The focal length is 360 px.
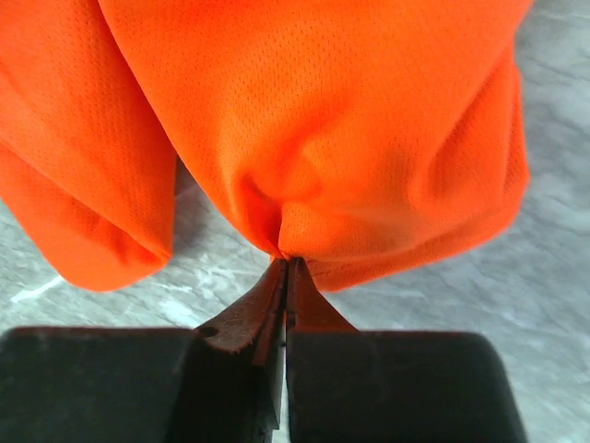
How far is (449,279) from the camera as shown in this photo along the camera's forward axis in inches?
5.68

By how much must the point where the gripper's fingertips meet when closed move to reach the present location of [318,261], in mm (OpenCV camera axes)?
(11, -3, -14)

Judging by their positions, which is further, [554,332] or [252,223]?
[554,332]

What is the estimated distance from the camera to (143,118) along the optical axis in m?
0.11

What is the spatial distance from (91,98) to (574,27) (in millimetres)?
130

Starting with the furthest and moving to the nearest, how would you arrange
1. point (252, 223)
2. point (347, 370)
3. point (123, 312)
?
1. point (123, 312)
2. point (252, 223)
3. point (347, 370)

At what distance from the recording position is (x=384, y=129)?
0.274 ft

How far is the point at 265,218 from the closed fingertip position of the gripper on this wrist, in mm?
33

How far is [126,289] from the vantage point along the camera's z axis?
0.603 feet

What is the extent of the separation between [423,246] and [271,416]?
78mm

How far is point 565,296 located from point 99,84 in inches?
6.83

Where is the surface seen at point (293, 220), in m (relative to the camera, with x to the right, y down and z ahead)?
(-0.003, 0.000, 0.119)

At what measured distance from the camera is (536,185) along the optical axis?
0.12m

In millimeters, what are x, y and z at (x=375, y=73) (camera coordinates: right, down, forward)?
(16, -32, 78)

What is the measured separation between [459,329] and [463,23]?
12.8cm

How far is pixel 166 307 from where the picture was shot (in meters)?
0.18

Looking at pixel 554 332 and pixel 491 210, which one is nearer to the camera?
pixel 491 210

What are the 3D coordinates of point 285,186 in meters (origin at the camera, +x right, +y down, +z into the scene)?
(-0.005, -0.010, 0.108)

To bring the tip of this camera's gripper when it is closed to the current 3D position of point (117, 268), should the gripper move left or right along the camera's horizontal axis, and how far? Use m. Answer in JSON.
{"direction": "left", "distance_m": 0.068}

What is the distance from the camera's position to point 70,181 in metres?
0.11

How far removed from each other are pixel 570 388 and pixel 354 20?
0.18 metres

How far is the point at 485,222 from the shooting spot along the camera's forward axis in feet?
0.37

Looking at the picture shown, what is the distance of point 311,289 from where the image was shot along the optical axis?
0.347 feet

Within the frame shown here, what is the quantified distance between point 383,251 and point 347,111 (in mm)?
53

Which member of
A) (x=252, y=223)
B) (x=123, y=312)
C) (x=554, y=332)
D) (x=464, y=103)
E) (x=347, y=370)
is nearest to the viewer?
(x=347, y=370)

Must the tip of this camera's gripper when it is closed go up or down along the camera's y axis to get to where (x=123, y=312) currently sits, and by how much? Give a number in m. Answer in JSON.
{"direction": "down", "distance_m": 0.031}

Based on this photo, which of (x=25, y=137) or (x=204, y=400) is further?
(x=25, y=137)
